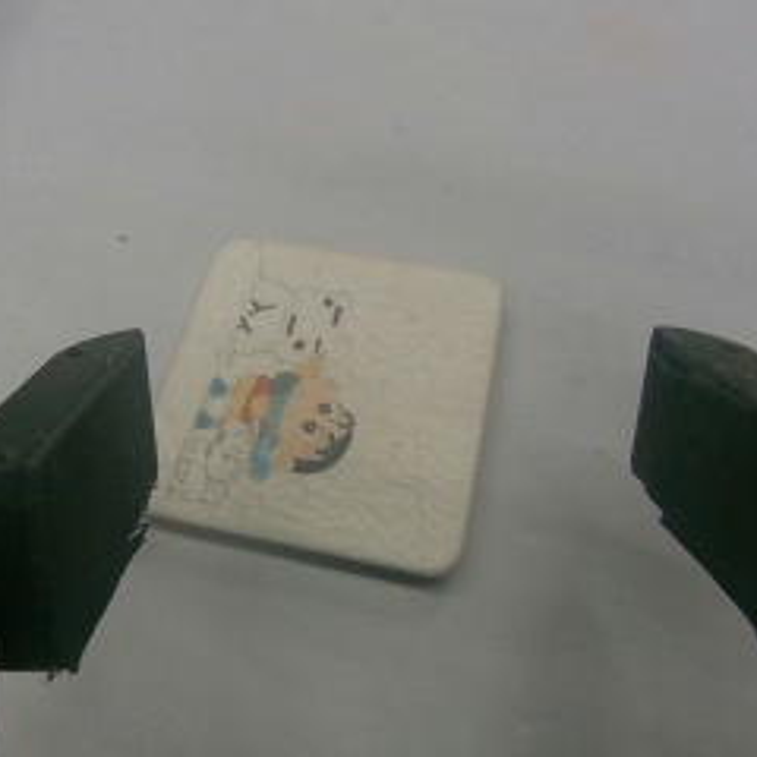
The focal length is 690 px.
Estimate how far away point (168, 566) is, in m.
0.11
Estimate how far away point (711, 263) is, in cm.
13.6
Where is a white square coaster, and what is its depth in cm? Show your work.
Position in the image: (320, 408)
Endpoints: (169, 378), (480, 430)
Span in the image = sqrt((480 - 169)^2 + (430 - 378)^2) = 315 px
True span: about 5.6 cm
Distance from the camera = focal length * true span / span in the image = 690 * 5.6 / 315 = 12.3 cm
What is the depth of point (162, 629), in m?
0.11
